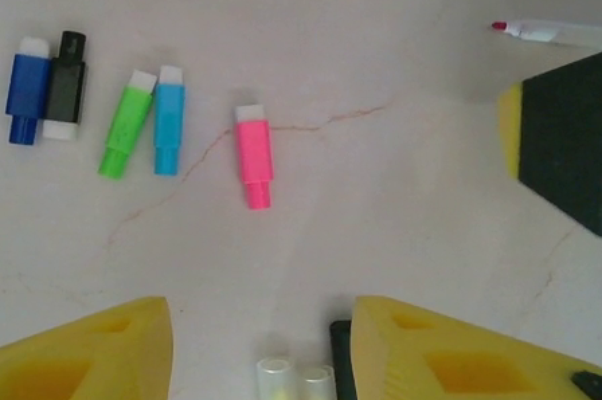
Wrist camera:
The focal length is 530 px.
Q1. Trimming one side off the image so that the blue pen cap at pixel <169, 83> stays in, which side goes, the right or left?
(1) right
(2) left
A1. 1

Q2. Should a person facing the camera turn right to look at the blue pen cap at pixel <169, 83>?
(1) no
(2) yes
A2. 2

